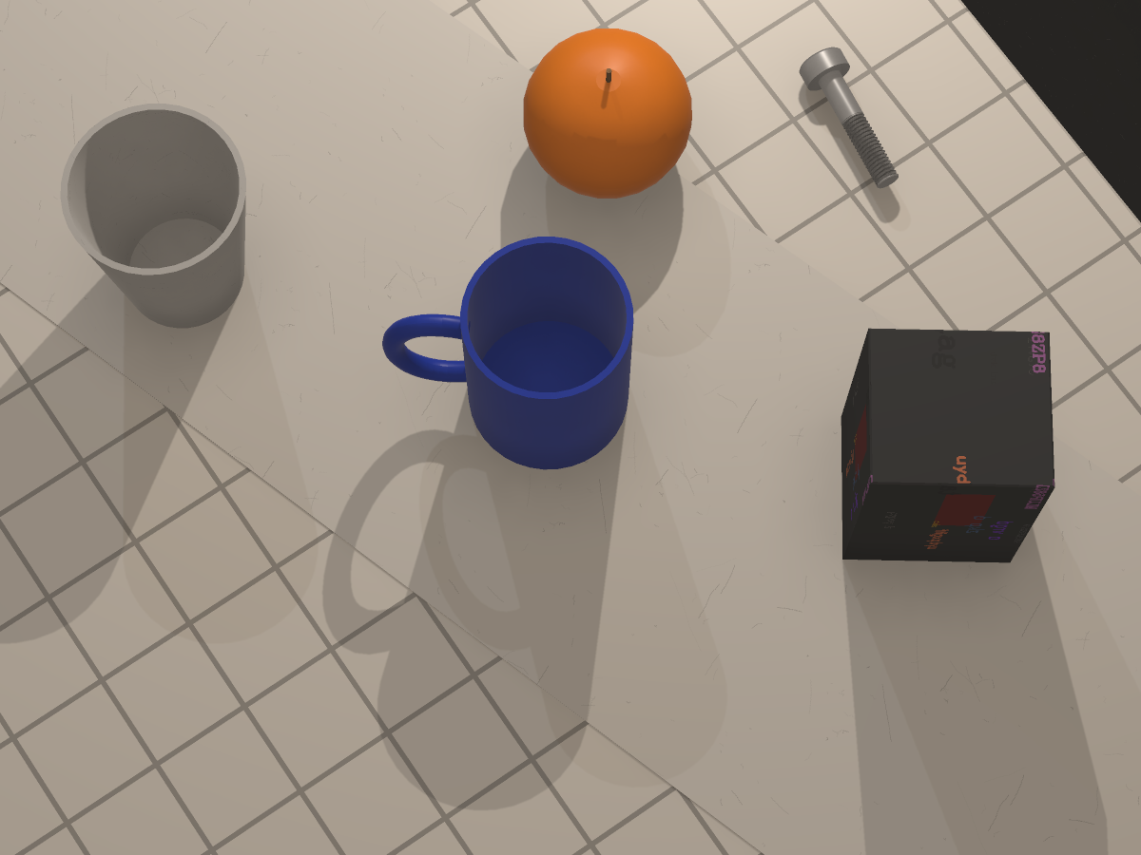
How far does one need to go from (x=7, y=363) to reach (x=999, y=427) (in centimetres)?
46.6

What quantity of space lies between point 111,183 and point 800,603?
0.367 meters

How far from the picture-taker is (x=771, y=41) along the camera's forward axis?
133.2 centimetres

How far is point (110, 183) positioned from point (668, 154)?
256 mm

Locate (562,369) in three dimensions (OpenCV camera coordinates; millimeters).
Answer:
(-4, -27, 1275)

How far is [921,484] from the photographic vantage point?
1135 millimetres

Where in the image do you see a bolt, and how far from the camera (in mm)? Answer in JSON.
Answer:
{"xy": [847, 110], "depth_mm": 1302}

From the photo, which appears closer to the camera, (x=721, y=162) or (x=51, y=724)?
(x=51, y=724)

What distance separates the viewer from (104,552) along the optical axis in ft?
4.111

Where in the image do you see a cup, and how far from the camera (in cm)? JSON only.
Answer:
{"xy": [161, 210], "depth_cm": 128.7}

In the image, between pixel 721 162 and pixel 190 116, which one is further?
pixel 721 162

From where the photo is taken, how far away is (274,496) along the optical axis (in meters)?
1.261

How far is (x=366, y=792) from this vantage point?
1.219 meters

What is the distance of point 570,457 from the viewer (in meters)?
1.251

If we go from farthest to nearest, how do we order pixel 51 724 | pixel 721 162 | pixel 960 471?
pixel 721 162 → pixel 51 724 → pixel 960 471

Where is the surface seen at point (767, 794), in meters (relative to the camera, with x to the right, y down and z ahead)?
(0.088, 0.164, 1.218)

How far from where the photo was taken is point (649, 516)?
1258 millimetres

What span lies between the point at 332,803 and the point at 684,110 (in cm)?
35.5

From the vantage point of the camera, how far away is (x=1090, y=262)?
1297 mm
